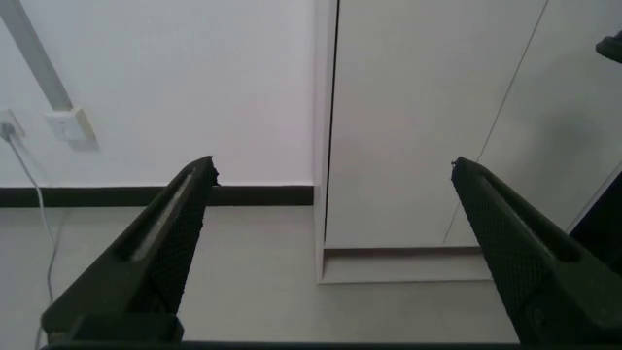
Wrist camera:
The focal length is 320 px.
Next: the surface at (x=328, y=271) or the surface at (x=382, y=205), which is closer to the camera? Reply in plain English.
Answer:
In this photo, of the surface at (x=328, y=271) and the surface at (x=382, y=205), the one closer to the camera is the surface at (x=382, y=205).
For this photo, is the surface at (x=431, y=128) or the surface at (x=57, y=160) closer to the camera? Reply in plain English.
Answer:
When the surface at (x=431, y=128) and the surface at (x=57, y=160) are compared by distance to the camera, the closer is the surface at (x=431, y=128).
Which has more distance from the camera: the surface at (x=604, y=157) or the surface at (x=246, y=276)? Reply in plain English.
Answer:
Between the surface at (x=246, y=276) and the surface at (x=604, y=157), the object deeper in the scene is the surface at (x=246, y=276).
Tell me how far into the scene the surface at (x=292, y=289) sits, measured from the camera. Reply in plain English.
Answer:
The distance between the lens and the surface at (x=292, y=289) is 56.9 cm.
